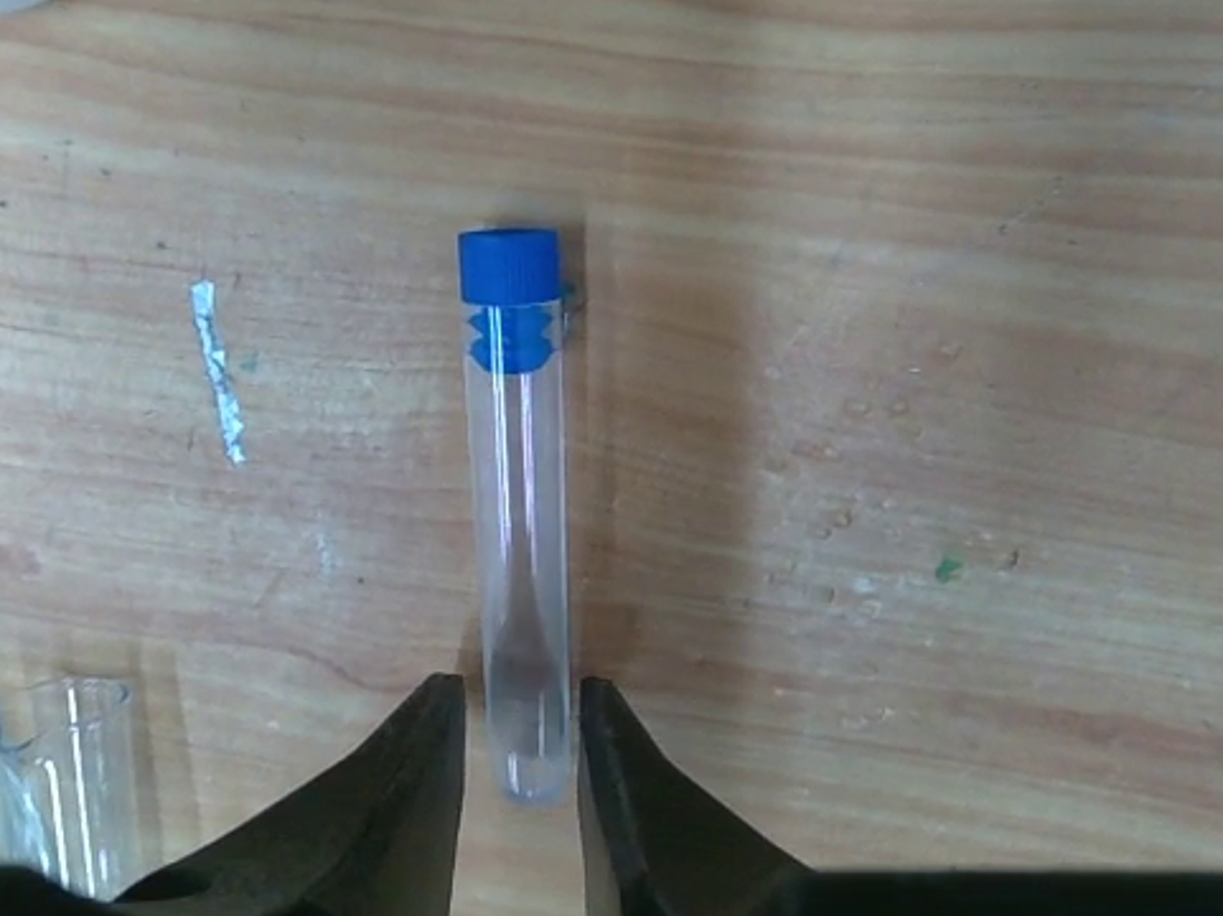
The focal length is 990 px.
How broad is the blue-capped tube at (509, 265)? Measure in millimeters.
13 millimeters.
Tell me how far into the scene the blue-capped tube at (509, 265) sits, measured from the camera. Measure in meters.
0.123 meters.
